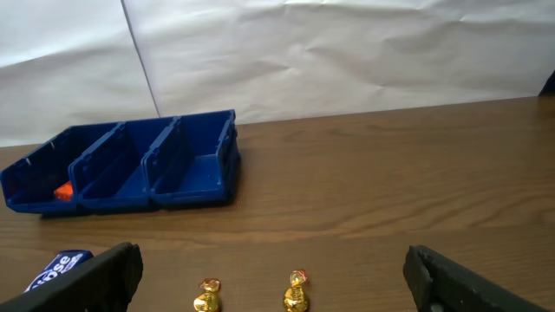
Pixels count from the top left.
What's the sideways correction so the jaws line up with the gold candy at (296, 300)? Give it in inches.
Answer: The lateral offset of the gold candy at (296, 300) from the gripper fingertips is 0.6 inches to the right.
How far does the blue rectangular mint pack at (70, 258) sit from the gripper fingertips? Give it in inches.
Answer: The straight-line distance between the gripper tips and the blue rectangular mint pack at (70, 258) is 12.3 inches.
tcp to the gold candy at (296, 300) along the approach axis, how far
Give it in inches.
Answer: In the pointing direction, the distance still to close between the jaws and the gold candy at (296, 300) is 3.5 inches.
